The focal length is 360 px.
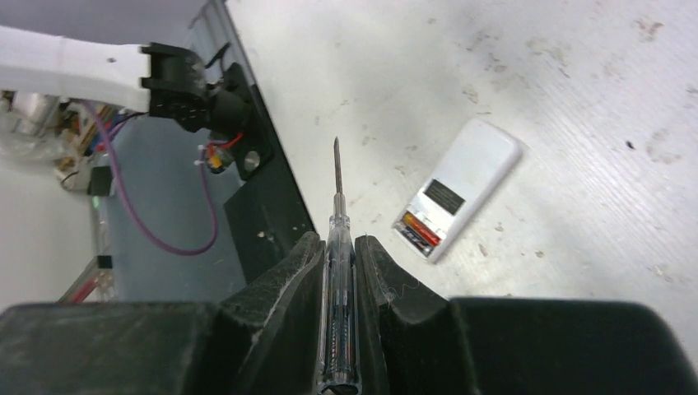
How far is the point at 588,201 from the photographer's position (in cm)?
27.2

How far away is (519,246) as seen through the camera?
0.969 ft

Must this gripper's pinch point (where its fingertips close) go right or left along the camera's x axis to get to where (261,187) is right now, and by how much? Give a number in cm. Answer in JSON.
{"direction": "left", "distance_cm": 11.5}

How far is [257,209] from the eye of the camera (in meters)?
0.496

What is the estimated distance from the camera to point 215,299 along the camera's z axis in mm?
522

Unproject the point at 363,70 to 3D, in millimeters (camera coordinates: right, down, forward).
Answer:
(20, -151, 425)

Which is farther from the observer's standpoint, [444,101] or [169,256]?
[169,256]

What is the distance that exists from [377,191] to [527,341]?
0.357 metres

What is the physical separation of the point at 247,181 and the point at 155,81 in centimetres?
17.2

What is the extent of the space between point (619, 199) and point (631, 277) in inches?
2.22

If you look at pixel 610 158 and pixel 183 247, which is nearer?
pixel 610 158

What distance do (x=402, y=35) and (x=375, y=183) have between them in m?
0.169

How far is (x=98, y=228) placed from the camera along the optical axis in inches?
32.18

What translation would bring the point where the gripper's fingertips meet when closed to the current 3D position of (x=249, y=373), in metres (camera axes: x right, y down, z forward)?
(-0.009, 0.003, -0.106)

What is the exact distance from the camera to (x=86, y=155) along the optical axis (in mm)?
937

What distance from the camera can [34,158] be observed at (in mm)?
2294

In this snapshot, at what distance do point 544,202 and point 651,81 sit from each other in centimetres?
11.4

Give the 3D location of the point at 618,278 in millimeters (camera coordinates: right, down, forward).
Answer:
(196, 59, 254)

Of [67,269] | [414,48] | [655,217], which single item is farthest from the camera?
[67,269]

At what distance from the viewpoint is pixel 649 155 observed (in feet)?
0.834

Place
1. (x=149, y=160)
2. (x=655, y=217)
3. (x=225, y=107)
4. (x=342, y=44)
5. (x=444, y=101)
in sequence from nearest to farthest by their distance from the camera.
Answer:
(x=655, y=217) < (x=444, y=101) < (x=342, y=44) < (x=225, y=107) < (x=149, y=160)

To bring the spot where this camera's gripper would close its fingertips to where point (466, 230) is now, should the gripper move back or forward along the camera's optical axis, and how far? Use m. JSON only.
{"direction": "forward", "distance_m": 0.175}

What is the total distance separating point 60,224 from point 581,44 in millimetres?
2787

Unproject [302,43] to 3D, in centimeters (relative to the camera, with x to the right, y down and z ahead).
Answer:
(-6.1, -21.5, 49.8)

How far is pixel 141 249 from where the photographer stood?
2.231ft

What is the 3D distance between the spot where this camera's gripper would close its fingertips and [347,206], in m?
0.258

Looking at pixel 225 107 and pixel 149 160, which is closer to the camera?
pixel 225 107
